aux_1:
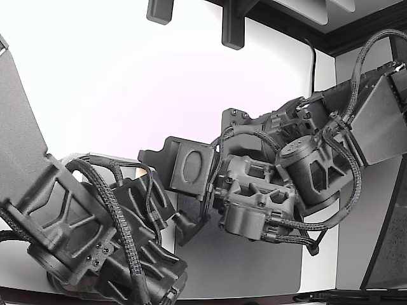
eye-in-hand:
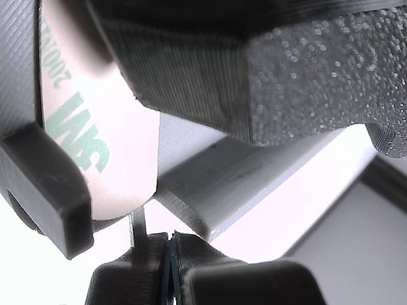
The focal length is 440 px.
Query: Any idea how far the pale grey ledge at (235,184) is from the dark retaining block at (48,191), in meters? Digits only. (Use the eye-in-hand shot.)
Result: 0.073
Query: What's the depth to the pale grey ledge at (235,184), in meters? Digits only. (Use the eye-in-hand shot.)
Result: 0.127
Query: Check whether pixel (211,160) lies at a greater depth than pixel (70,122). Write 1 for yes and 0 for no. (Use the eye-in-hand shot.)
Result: 1
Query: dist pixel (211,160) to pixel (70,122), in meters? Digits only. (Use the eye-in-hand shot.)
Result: 0.058
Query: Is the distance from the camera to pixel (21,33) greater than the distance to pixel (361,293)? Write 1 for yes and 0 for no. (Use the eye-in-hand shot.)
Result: 0
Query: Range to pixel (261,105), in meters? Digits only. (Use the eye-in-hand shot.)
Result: 0.061
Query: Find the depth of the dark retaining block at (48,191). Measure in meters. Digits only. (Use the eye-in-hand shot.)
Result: 0.062
